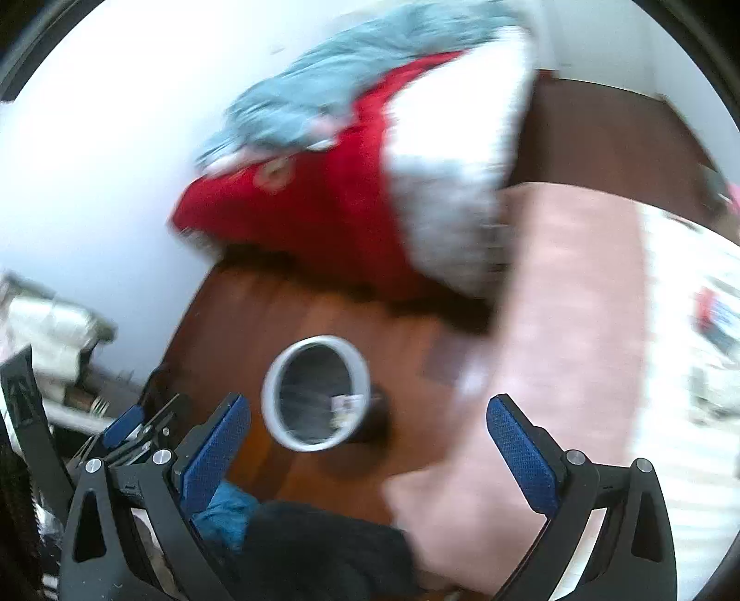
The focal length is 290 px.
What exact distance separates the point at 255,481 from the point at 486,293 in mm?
943

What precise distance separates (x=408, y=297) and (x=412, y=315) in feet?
0.29

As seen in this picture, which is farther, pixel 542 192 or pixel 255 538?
pixel 542 192

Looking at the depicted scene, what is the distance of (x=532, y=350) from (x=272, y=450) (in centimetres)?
87.7

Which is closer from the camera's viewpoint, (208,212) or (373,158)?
(373,158)

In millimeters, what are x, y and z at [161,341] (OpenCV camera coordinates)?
(-1191, 155, 1339)

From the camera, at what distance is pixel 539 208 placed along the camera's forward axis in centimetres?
36.1

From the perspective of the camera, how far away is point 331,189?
59.5 centimetres

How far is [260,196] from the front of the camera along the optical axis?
0.77 m

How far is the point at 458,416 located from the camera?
68.3 cm

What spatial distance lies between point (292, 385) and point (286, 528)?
15.36 inches

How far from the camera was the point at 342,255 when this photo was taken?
0.80 meters

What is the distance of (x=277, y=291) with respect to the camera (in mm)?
1226

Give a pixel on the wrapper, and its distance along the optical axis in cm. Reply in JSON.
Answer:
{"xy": [344, 407], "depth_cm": 77.6}

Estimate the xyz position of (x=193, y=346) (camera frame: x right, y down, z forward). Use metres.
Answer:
(-0.951, 0.171, 1.351)

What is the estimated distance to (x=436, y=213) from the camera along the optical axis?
1.675 feet

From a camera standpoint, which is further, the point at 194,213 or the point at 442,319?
the point at 194,213

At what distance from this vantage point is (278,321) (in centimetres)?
113.2
